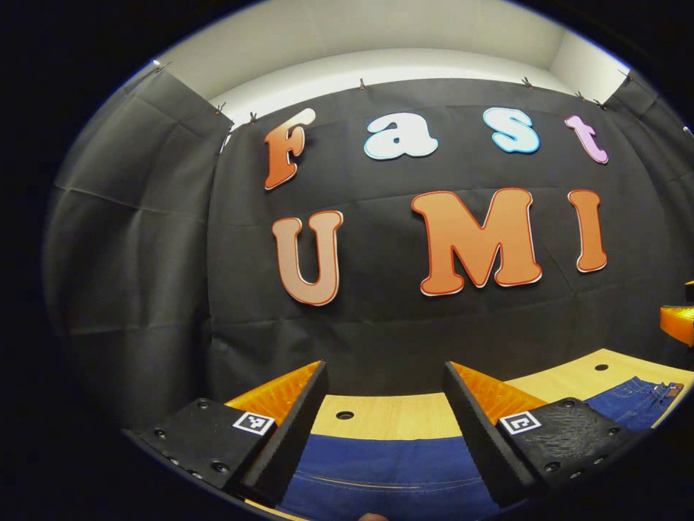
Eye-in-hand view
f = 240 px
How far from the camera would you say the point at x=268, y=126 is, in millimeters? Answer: The camera is 904 millimeters from the point at x=268, y=126.
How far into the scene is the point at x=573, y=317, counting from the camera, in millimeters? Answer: Estimated at 495 millimeters.
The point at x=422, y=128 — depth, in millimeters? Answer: Estimated at 672 millimeters.
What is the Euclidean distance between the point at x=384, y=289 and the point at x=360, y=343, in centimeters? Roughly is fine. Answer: It comes to 22 centimeters.
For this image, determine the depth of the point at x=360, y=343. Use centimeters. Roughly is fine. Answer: 70 centimeters or so.
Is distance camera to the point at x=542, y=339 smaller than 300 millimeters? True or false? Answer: False
